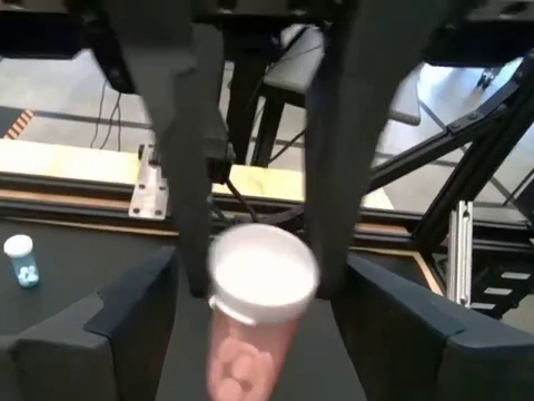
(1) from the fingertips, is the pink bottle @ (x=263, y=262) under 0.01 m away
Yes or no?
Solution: no
